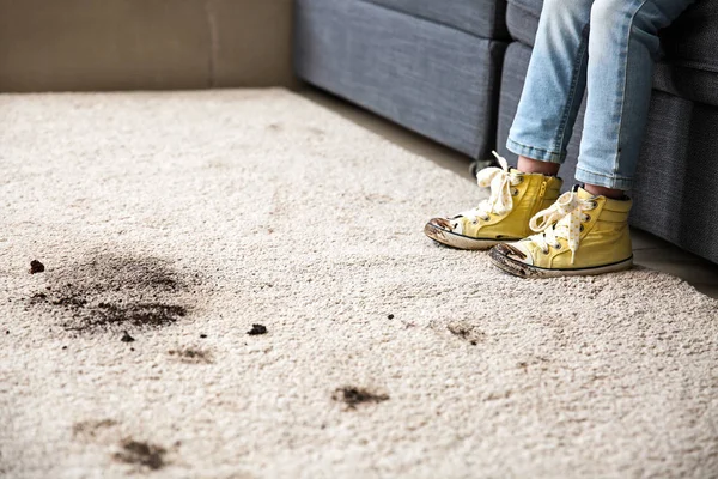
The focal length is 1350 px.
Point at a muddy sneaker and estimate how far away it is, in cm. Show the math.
Pixel: (498, 210)
Endpoints: (436, 241), (557, 177)
Span in pixels = sqrt((557 - 436)^2 + (241 - 177)^2) = 137 px
Actual span ≈ 20.6 cm
Distance from the camera = focal length * actual span / span in pixels = 1350 * 20.6 / 137 = 203.0 cm
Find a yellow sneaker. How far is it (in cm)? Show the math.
Pixel: (572, 240)
Endpoints: (493, 262), (627, 223)
Span in pixels = sqrt((627 - 493)^2 + (262 - 223)^2) = 140 px
Actual span ≈ 20.0 cm
Distance from the camera = focal length * actual span / span in pixels = 1350 * 20.0 / 140 = 192.9 cm
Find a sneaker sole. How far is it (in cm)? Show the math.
Pixel: (552, 273)
Endpoints: (491, 261), (630, 268)
Span in pixels = sqrt((630 - 491)^2 + (268 - 261)^2) = 139 px
Actual span ≈ 19.9 cm
Distance from the camera = focal length * actual span / span in pixels = 1350 * 19.9 / 139 = 193.3 cm
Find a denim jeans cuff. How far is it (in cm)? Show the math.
Pixel: (535, 152)
Endpoints: (506, 145), (564, 159)
Span in pixels = sqrt((564 - 506)^2 + (159 - 145)^2) = 60 px
Actual span ≈ 9.0 cm
Distance from the camera = focal length * actual span / span in pixels = 1350 * 9.0 / 60 = 202.5 cm
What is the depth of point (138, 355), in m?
1.649
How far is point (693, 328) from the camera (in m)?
1.780
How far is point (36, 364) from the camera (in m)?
1.621
